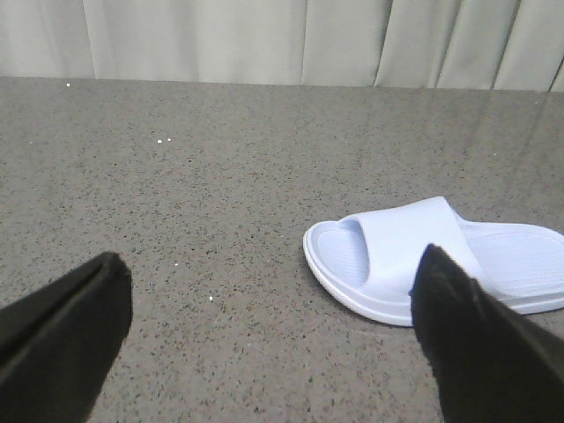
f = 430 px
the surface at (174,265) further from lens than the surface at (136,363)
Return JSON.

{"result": true}

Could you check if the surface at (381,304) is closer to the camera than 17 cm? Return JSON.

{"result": false}

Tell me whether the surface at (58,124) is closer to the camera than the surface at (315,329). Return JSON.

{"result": false}

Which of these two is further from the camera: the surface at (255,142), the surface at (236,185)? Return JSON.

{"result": "surface at (255,142)"}

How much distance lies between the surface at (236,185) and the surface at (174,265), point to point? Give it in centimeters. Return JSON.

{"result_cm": 13}

